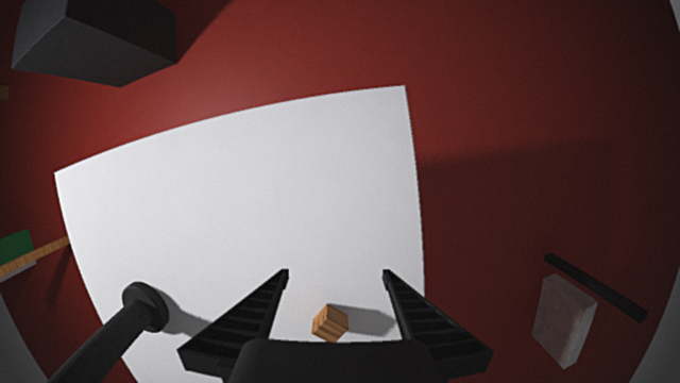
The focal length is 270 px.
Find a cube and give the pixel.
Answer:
(329,323)

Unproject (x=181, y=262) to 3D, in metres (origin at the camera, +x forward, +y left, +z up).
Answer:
(0.329, 0.223, -0.099)

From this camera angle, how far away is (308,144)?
0.306 meters

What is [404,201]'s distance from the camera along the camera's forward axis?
320 mm

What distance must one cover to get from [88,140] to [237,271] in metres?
1.557

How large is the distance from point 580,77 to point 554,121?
1.356 feet

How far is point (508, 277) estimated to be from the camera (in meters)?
1.258

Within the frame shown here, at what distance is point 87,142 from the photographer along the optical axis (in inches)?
42.42

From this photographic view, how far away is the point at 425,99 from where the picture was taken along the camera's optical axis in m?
1.093

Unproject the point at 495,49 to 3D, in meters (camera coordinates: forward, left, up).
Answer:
(1.049, -0.755, 0.688)

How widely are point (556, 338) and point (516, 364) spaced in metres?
0.494

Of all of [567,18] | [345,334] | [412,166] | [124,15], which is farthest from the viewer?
[567,18]

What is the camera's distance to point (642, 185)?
119.5 centimetres

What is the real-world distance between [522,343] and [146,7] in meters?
2.772

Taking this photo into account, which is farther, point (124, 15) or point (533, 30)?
point (533, 30)

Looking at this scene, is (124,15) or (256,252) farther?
(124,15)

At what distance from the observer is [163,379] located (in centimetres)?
37.6

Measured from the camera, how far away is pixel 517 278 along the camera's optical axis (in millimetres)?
1263
